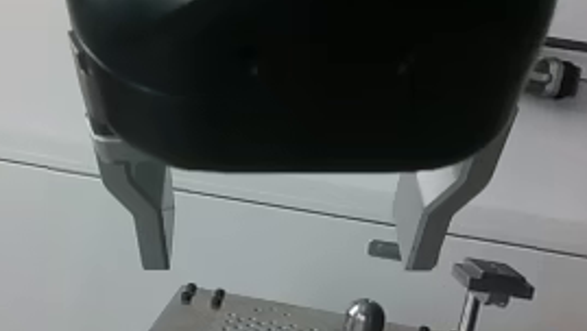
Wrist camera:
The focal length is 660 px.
Quick one: pixel (x=123, y=231) nearer the lens than pixel (x=22, y=105)? Reply YES or NO.
YES
What's the distance to pixel (x=49, y=160) from the camera position? Reply in plain English.
It's 113.9 centimeters away.
Camera distance of pixel (x=550, y=214)? Reply in plain English.
The depth is 134.6 centimeters.
Work out how far pixel (x=304, y=260) is from the camera's viewpoint. Reply in plain English.
Looks like 114.4 centimeters.
distance from camera to pixel (x=498, y=179)? Reply in plain English.
Depth: 134.9 centimeters.
Along the viewing direction, how far away is pixel (x=550, y=290)? Reply in plain English.
Estimated at 113.3 centimeters.
